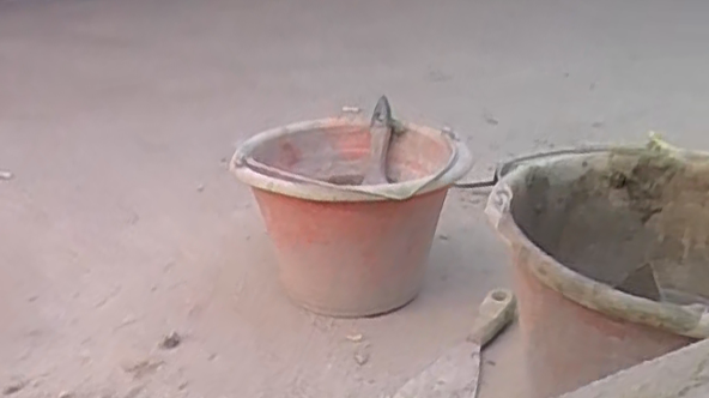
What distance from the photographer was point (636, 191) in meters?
0.70

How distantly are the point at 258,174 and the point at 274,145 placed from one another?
0.493ft

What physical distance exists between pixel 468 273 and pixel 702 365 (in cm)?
67.0

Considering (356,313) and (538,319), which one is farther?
(356,313)

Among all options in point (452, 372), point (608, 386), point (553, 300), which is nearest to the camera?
point (608, 386)

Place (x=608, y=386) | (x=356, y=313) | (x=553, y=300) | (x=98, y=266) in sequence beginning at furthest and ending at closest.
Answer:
1. (x=98, y=266)
2. (x=356, y=313)
3. (x=553, y=300)
4. (x=608, y=386)

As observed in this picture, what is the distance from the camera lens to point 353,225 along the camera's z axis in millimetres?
708

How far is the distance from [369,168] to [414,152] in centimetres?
6.7

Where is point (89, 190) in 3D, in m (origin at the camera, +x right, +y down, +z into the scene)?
(-0.396, -0.013, 1.125)

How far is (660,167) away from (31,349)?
0.64m

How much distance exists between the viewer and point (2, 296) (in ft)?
2.78

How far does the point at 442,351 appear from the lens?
717 millimetres

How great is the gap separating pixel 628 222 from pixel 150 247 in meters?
0.56

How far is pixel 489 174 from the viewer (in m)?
1.07

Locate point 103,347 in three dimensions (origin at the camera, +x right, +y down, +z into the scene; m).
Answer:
(-0.251, 0.148, 0.753)

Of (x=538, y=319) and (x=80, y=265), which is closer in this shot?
(x=538, y=319)

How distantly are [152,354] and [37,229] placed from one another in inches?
15.11

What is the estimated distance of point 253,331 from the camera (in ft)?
2.47

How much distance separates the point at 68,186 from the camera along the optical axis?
113.4 centimetres

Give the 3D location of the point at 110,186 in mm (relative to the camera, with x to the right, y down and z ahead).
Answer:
(-366, -19, 1131)

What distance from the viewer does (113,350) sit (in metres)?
0.74

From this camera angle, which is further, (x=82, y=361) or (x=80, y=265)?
(x=80, y=265)

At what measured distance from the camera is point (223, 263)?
2.947 feet
